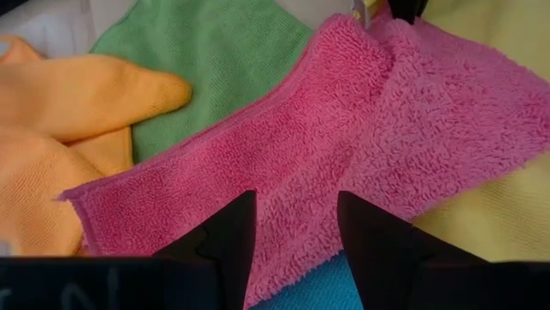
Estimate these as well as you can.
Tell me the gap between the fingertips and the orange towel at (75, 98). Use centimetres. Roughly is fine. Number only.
22
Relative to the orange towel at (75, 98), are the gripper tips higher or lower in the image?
lower
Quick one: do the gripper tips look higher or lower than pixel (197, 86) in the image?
lower
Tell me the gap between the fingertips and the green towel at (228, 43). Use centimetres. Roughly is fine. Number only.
18
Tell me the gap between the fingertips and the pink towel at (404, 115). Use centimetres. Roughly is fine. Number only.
8
